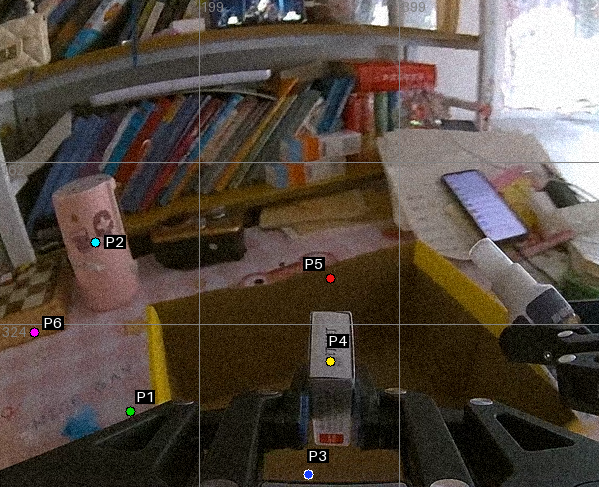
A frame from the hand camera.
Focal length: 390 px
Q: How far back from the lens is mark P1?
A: 33.0 cm or so.
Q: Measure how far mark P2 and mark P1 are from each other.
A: I get 21.4 cm.
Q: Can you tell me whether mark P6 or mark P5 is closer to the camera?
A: It looks like mark P5 is nearer.
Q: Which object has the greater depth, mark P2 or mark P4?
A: Mark P2 is deeper.
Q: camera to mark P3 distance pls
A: The camera is 27.0 cm from mark P3.
